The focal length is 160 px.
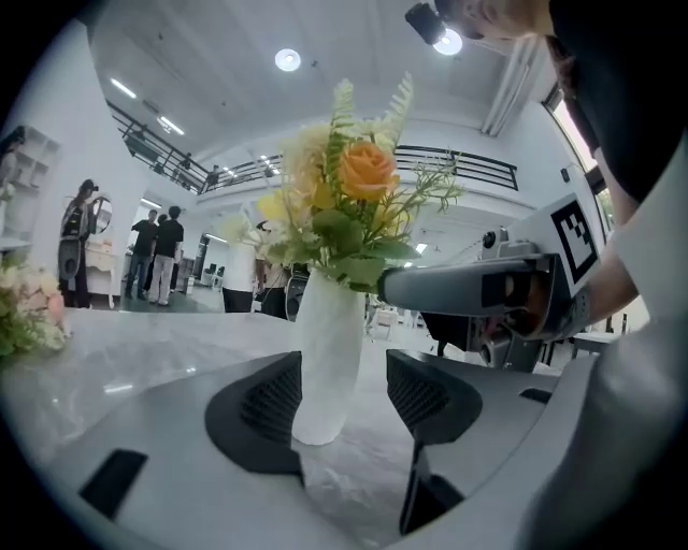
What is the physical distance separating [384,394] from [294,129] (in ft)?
17.12

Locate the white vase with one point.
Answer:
(326, 365)

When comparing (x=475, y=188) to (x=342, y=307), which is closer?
(x=342, y=307)

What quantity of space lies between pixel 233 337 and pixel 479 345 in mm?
503

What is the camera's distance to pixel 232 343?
1.100 feet

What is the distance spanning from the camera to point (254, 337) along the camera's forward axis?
0.41 metres

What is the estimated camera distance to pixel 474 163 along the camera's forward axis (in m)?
2.21

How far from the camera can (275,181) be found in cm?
278.6

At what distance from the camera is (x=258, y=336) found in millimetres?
426

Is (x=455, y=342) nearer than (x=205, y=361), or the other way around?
(x=455, y=342)

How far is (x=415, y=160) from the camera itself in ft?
8.20

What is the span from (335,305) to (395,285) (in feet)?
0.18

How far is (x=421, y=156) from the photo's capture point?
8.136ft

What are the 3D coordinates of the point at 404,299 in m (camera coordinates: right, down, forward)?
(0.037, 0.016, 0.096)

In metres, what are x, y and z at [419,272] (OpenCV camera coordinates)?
(0.045, -0.001, 0.092)

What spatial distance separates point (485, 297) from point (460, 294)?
0.050ft

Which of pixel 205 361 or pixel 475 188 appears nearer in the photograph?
pixel 205 361

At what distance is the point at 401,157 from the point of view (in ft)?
8.41
